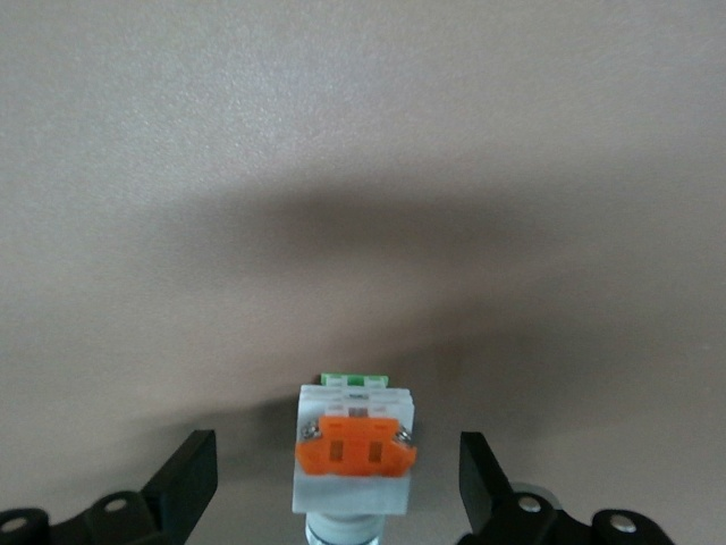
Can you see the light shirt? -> no
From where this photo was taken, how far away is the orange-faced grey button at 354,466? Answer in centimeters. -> The depth is 13.9 cm.
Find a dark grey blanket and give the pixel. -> No dark grey blanket in view, so I can't say.
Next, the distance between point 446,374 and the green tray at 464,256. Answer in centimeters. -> This image doesn't seem to have a green tray in it.
